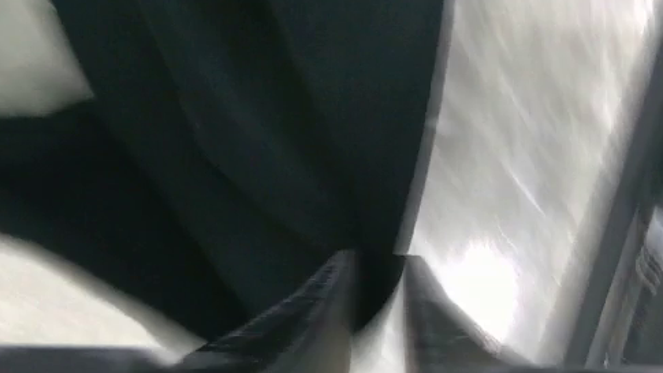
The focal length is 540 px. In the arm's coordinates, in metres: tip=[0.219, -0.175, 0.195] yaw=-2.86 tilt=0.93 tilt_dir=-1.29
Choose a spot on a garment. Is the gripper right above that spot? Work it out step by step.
Garment: pixel (253, 14)
Spot straight below the gripper: (392, 246)
Error right in the image ≈ -0.086 m
Error up in the image ≈ 0.139 m
Image right, in the arm's axes = (cos(yaw), sin(yaw)) = (cos(-2.86), sin(-2.86)) = (-0.961, -0.278)
Image up, in the arm's axes = (-sin(yaw), cos(yaw)) = (0.278, -0.961)
Move = error right × image right + error up × image up = -0.086 × (-0.961, -0.278) + 0.139 × (0.278, -0.961) = (0.121, -0.110) m
New position = tip + move = (0.219, -0.175) + (0.121, -0.110) = (0.340, -0.285) m
Length of the move = √(0.121² + (-0.110)²) = 0.164 m
Lined up (within 0.02 m)? 0.164 ≥ 0.02, so no
